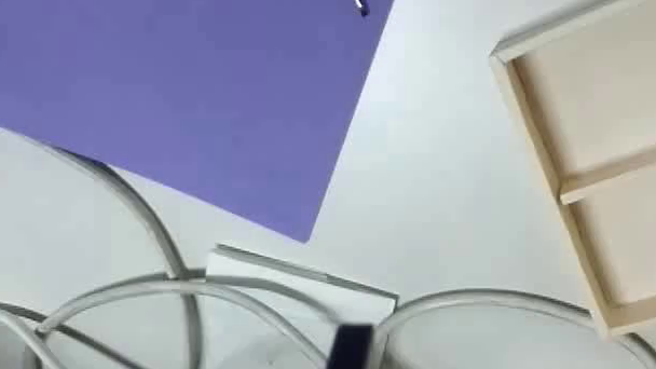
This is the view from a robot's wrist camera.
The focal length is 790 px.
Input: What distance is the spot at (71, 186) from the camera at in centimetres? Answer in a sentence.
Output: It's about 54.3 cm away.
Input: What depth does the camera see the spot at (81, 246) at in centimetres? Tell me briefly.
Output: About 56.1 cm from the camera.
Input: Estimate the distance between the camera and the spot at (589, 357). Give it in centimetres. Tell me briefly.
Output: About 49.5 cm from the camera.
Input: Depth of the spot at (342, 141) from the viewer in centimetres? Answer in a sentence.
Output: It's 48.0 cm away.
